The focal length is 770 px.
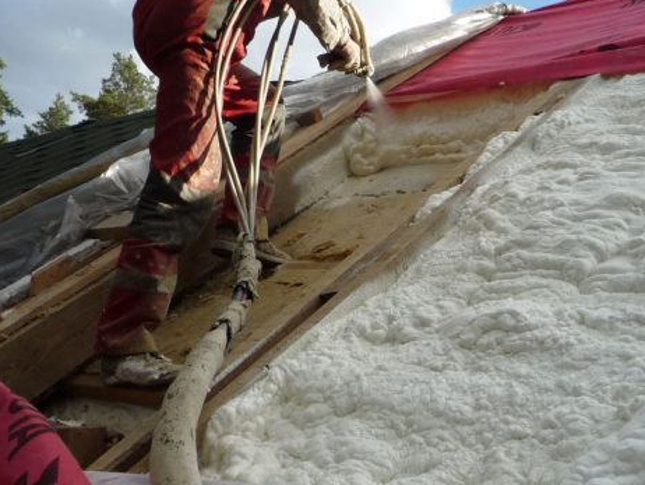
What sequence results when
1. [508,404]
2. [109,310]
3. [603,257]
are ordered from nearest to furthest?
[508,404] → [603,257] → [109,310]

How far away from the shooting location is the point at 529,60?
2884mm

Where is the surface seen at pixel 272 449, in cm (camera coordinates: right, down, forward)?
(-8, 35, 131)

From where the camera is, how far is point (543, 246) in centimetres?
160

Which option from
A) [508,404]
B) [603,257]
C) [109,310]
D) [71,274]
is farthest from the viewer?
[71,274]

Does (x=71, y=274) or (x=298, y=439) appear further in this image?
(x=71, y=274)

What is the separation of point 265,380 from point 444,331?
1.15 ft

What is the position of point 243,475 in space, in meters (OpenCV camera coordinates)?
(-0.13, 0.38, 1.24)

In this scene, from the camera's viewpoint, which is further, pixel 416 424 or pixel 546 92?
pixel 546 92

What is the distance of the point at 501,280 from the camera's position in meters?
1.57

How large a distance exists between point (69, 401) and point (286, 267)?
0.69 metres

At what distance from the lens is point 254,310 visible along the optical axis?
80.1 inches

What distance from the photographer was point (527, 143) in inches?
84.0

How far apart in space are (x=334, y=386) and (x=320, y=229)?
3.93 feet

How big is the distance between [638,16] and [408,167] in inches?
48.7

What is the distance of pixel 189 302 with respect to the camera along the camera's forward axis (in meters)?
2.31

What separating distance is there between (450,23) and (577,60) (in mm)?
1030

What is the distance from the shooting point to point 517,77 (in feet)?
8.91

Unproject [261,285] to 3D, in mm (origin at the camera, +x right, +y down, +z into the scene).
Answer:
(-169, 123, 2180)

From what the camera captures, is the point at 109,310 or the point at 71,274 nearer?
the point at 109,310

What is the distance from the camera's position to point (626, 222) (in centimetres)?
161

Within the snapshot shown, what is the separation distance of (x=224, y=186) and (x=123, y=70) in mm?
24102

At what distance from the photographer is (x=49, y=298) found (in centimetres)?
206
